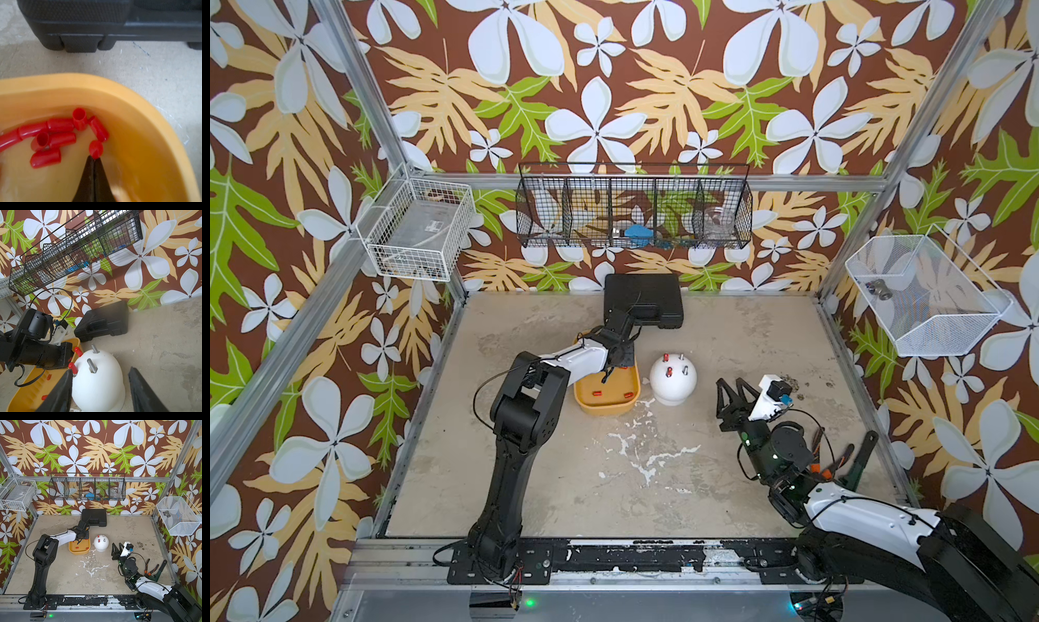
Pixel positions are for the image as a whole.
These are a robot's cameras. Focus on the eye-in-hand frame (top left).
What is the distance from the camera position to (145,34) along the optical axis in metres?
0.092

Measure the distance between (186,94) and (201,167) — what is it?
71 mm

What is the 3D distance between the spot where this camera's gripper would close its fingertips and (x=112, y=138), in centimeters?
2.4

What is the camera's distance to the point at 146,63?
127mm

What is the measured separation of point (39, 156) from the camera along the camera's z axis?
8.7 centimetres

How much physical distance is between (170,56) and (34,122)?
0.155m

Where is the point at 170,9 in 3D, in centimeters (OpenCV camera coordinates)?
(5.6, -7.0, 9.4)

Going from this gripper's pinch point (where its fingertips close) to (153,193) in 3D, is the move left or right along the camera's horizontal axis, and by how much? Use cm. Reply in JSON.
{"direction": "right", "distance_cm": 3.5}

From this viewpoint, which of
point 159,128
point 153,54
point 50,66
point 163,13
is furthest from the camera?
point 153,54

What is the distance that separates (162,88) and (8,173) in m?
0.162

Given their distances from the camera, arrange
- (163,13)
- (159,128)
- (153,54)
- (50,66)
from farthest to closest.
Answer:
(153,54)
(50,66)
(163,13)
(159,128)

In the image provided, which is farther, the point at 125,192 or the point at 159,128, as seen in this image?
the point at 125,192

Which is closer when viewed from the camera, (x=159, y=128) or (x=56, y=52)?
(x=159, y=128)

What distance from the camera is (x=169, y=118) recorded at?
0.124m

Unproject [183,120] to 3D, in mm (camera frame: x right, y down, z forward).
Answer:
(88, 19, 127)

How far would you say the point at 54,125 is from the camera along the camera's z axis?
9.1 cm

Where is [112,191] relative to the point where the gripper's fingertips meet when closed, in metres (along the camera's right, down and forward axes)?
(0.015, 0.024, 0.003)

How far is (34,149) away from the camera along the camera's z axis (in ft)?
0.286

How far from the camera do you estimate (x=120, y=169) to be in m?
0.100

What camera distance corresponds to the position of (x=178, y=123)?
0.411ft

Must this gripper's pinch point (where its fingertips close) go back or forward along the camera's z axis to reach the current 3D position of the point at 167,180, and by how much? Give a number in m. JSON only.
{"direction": "back", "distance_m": 0.041}

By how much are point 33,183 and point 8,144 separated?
0.118ft

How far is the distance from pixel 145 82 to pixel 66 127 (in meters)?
0.090

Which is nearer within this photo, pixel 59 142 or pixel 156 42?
pixel 59 142

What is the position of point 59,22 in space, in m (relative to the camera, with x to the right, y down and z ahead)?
(-0.027, -0.048, 0.071)

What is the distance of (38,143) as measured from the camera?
8.5 cm

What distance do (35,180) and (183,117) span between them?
15.4 cm
